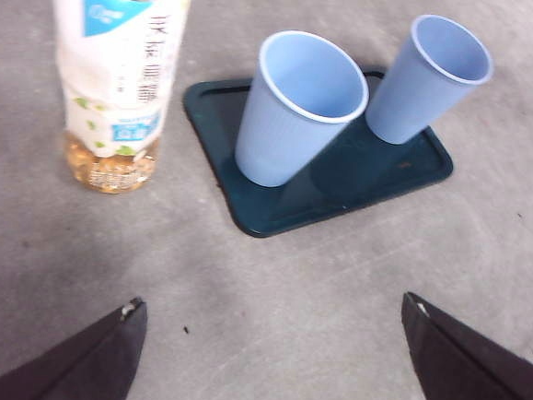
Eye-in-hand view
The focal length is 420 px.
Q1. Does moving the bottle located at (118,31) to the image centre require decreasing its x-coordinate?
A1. no

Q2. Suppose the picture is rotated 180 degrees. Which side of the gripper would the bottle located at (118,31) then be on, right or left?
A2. right

